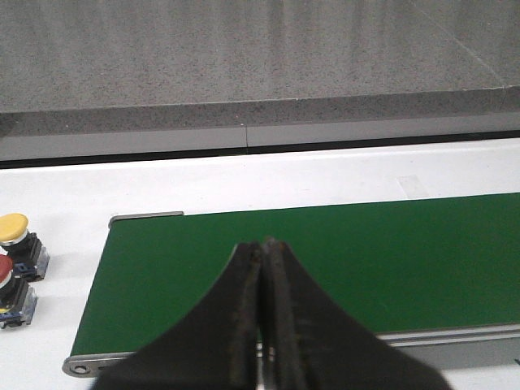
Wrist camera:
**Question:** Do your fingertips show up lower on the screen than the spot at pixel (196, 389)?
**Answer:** no

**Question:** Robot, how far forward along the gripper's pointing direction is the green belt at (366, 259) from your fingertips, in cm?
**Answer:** 22.9

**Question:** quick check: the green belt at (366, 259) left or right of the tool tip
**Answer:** right

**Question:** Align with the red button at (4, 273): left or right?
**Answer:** left

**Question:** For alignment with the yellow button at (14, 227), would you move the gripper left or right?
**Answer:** left

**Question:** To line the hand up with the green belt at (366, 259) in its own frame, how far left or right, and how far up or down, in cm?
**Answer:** right: 10.3 / down: 13.3

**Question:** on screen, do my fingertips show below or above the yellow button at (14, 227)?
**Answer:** below

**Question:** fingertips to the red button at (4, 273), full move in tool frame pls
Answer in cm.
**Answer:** left: 23.3 / down: 14.1 / forward: 22.4

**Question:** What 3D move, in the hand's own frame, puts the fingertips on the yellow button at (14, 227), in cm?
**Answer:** left: 24.9 / down: 12.1 / forward: 27.7

